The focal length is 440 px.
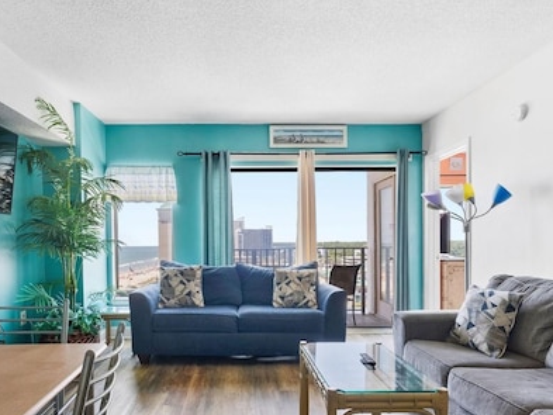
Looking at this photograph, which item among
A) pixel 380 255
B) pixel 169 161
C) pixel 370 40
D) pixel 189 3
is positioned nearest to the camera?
pixel 189 3

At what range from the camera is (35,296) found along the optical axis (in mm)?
3814

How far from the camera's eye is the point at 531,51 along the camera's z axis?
350cm

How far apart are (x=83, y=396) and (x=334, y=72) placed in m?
3.43

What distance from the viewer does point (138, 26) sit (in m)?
2.98

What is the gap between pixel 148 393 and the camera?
3.13m

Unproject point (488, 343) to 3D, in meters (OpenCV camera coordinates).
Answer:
(1.31, 0.85, 2.71)

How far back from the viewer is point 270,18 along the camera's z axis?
292cm

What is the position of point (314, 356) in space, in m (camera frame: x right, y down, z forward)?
(0.21, 0.84, 2.40)

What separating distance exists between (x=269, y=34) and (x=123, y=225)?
10.9 feet

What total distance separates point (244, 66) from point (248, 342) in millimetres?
2396

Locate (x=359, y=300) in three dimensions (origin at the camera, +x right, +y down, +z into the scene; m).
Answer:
(1.37, 1.55, 7.23)

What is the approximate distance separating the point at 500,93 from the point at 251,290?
2.96 m

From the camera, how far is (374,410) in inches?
66.7

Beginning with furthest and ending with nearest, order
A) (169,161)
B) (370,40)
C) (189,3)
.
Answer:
(169,161) > (370,40) > (189,3)

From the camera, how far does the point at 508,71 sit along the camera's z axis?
3853mm

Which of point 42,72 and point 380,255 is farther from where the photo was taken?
point 380,255

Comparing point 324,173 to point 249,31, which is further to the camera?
point 324,173

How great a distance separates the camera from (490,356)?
2645 mm

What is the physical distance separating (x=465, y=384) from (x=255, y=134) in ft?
12.8

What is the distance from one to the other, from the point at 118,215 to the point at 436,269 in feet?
12.9

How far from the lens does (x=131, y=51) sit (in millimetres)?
3368

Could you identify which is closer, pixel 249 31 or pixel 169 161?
pixel 249 31
